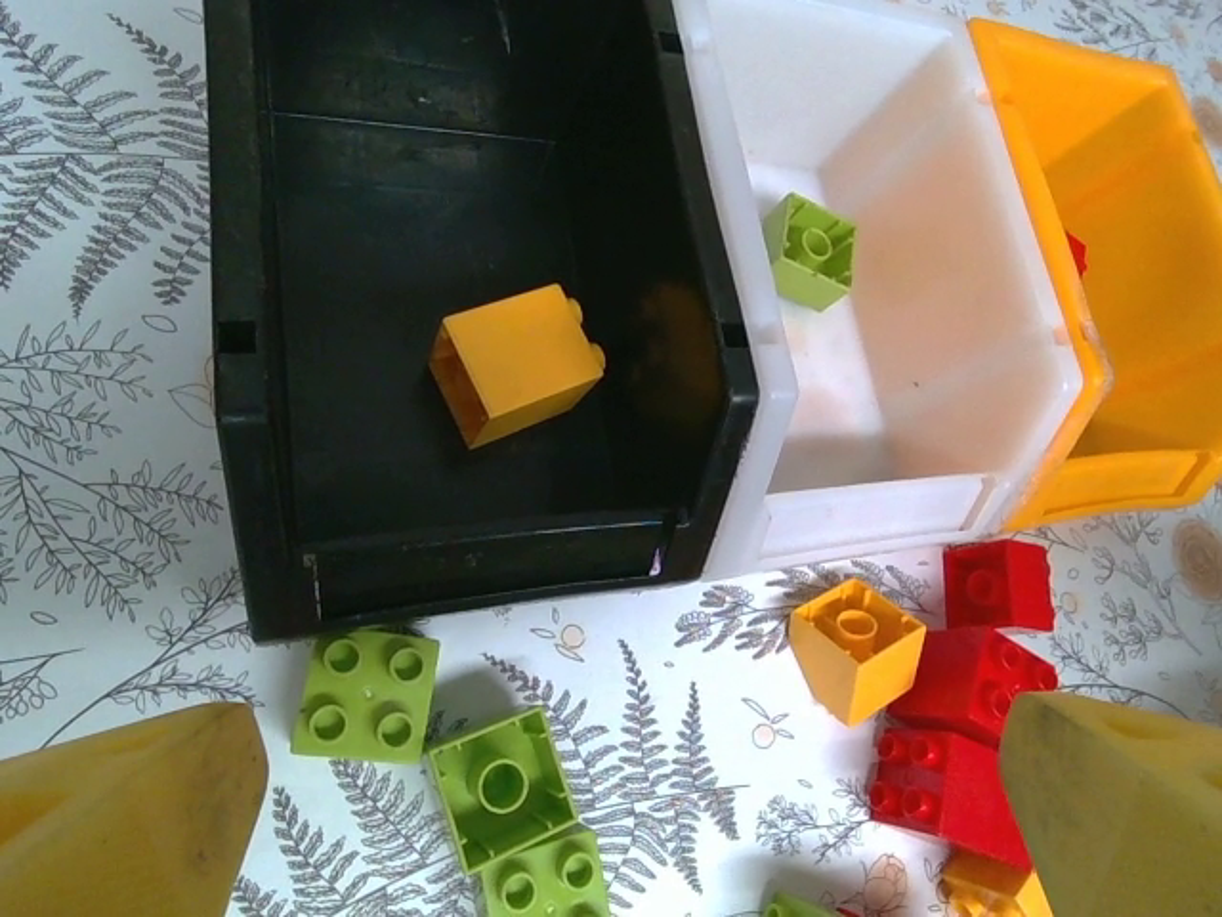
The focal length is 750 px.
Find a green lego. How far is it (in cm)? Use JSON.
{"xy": [499, 774], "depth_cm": 19.5}
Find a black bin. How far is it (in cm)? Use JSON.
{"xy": [426, 161], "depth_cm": 25.5}
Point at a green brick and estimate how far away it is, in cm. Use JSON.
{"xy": [548, 879], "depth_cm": 19.0}
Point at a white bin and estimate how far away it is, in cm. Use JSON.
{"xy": [913, 402], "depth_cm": 28.4}
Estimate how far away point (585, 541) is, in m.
0.20
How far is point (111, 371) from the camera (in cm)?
20.4
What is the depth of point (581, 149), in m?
0.26
